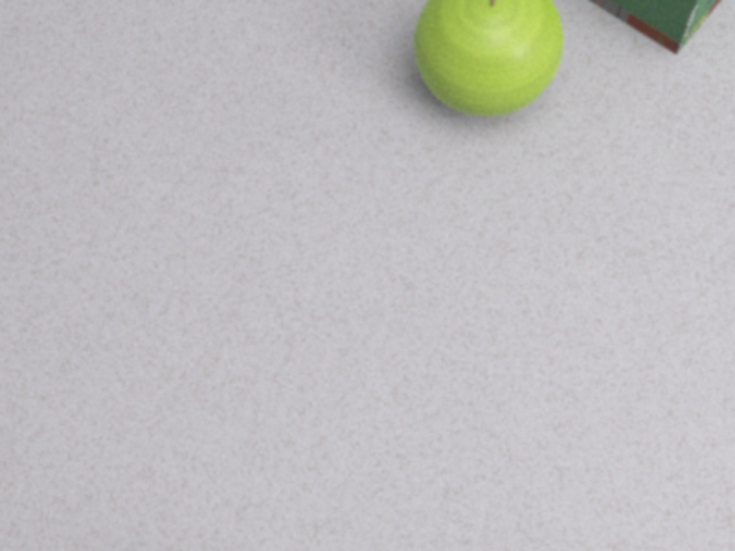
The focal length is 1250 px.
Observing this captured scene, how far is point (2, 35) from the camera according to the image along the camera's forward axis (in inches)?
25.61

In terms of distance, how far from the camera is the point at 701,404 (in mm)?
569

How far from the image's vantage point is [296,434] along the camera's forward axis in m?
0.571

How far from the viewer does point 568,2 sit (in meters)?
0.645

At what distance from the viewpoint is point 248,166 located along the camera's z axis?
61.9cm

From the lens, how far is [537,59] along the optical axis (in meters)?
0.574

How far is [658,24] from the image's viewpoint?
0.620 metres

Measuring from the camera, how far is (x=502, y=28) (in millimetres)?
567
